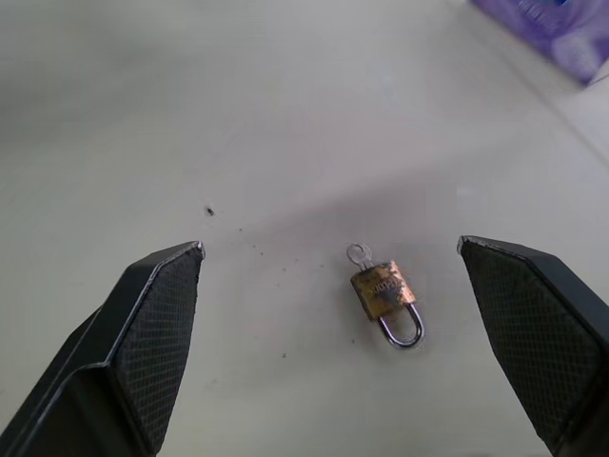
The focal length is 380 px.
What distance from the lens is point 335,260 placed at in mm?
184

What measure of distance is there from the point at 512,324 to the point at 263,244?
0.409 ft

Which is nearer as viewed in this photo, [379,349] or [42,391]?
[42,391]

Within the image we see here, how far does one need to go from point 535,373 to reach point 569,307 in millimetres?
16

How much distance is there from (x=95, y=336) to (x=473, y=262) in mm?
87

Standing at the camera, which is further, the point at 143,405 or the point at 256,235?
the point at 256,235

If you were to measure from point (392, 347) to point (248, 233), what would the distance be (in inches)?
3.38

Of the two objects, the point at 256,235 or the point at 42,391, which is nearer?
the point at 42,391

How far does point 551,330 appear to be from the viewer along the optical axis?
0.219 ft

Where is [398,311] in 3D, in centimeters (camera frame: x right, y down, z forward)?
(4.4, 3.7, 16.6)

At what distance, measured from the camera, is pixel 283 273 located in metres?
0.178

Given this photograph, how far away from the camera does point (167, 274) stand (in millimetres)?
78

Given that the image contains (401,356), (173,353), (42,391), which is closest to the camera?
(42,391)

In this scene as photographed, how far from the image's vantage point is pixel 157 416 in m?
0.070

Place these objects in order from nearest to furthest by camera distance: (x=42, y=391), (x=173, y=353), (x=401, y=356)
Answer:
(x=42, y=391)
(x=173, y=353)
(x=401, y=356)

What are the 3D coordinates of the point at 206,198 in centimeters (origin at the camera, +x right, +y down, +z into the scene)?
(-4.9, -1.6, 19.8)

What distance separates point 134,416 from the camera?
62mm

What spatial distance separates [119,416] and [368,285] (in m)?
0.125

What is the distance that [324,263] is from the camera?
183 millimetres

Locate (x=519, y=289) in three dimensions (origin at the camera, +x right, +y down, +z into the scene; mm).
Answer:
(45, 13, 76)

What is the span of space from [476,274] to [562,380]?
1.39 inches

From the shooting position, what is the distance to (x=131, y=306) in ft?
0.216

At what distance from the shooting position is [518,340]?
0.252 ft
